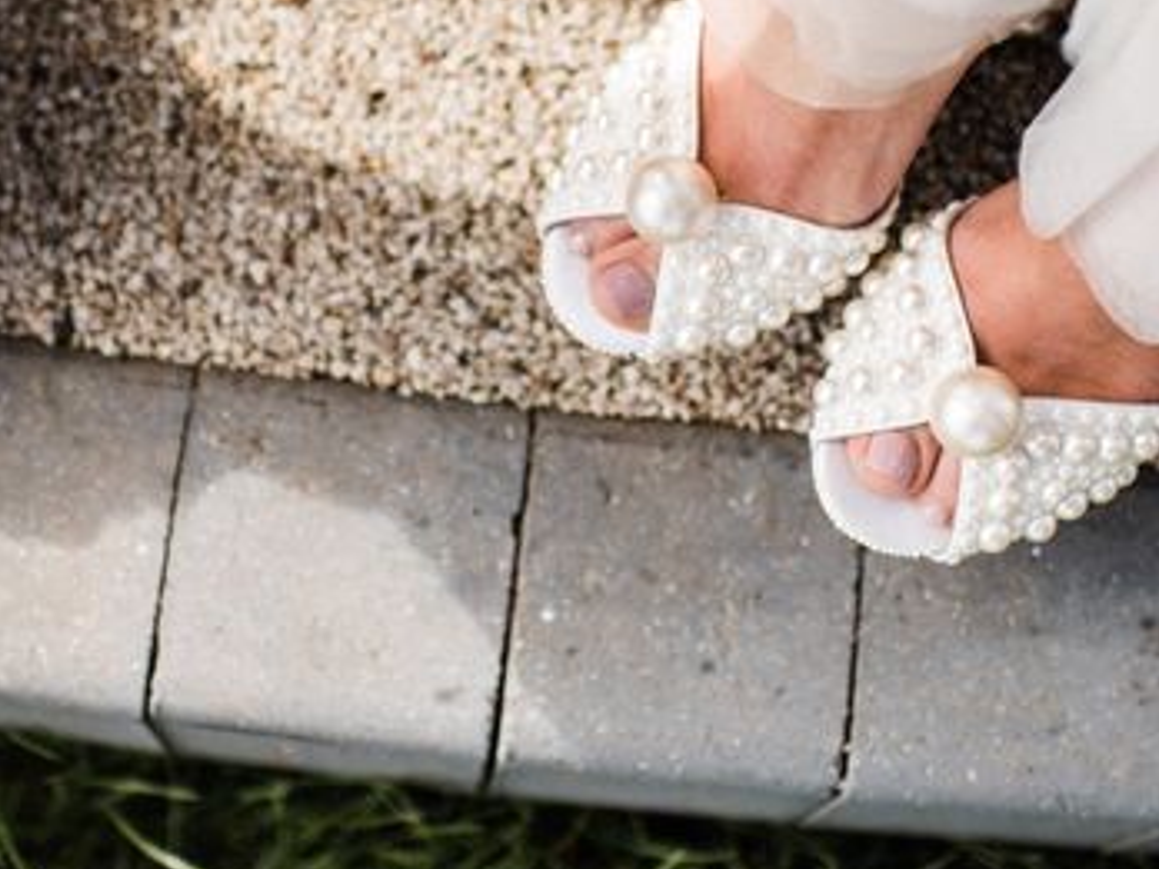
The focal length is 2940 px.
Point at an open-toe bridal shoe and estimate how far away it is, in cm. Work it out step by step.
Location: (967, 421)
Edges: (827, 344), (1107, 501)
Span in the image = sqrt((1107 - 827)^2 + (501 - 344)^2) = 321 px
Physical span ≈ 9.3 cm
Depth = focal length * physical span / span in the image = 2940 * 9.3 / 321 = 85.2 cm
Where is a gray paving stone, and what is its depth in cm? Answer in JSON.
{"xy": [1, 534], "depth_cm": 88.5}
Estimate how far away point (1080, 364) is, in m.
0.85
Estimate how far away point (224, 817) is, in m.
0.94
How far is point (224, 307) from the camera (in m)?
0.91
